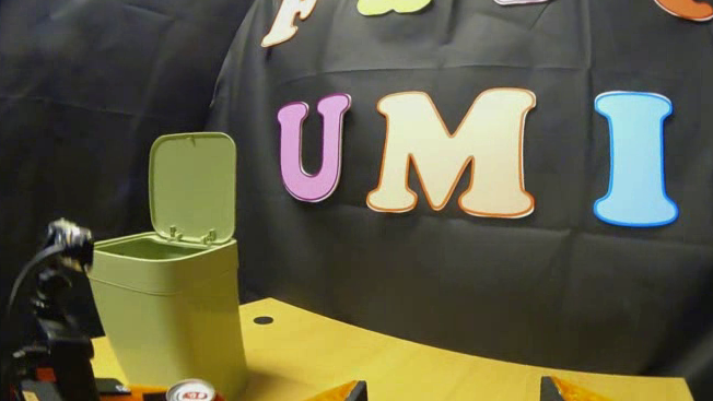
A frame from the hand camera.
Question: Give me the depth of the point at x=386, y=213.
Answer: 31.2 inches

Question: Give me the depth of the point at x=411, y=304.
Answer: 29.4 inches

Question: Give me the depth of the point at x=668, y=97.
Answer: 18.1 inches

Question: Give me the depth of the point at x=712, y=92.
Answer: 15.7 inches

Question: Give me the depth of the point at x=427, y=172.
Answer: 29.2 inches

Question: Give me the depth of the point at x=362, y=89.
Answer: 33.9 inches

